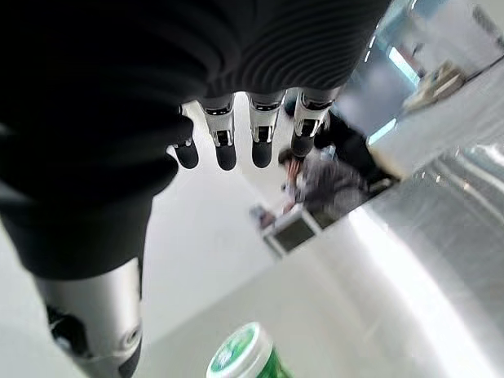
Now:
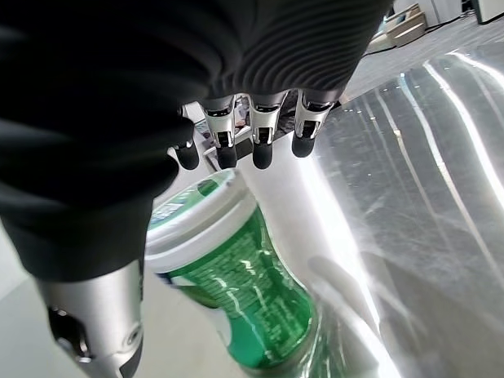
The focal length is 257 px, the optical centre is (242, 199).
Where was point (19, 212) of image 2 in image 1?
on the gripper
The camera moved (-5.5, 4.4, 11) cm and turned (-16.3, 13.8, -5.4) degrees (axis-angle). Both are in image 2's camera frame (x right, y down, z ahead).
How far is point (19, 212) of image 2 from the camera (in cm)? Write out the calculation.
Match in image 1: it moves with the camera, so can't triangulate
Estimated depth ≈ 5.3 cm
